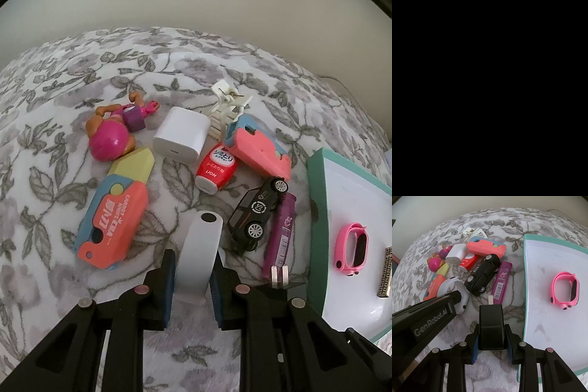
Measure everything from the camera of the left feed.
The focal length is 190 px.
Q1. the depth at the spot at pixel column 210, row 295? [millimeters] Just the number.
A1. 130

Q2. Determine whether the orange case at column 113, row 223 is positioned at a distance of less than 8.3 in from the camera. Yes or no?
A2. yes

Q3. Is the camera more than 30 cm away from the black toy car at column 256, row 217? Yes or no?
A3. no

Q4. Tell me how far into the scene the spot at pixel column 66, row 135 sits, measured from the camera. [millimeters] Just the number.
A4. 161

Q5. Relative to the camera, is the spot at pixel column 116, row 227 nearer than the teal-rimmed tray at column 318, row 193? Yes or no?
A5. yes

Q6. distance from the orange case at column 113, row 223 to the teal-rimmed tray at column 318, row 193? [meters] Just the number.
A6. 0.183

